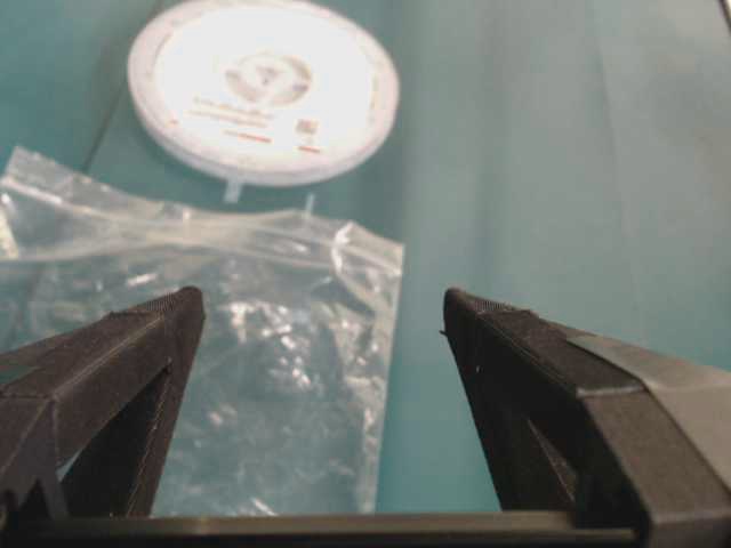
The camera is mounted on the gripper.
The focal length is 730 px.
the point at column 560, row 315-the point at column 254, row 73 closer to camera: the point at column 560, row 315
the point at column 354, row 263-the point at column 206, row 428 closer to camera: the point at column 206, row 428
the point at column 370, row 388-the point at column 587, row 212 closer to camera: the point at column 370, row 388
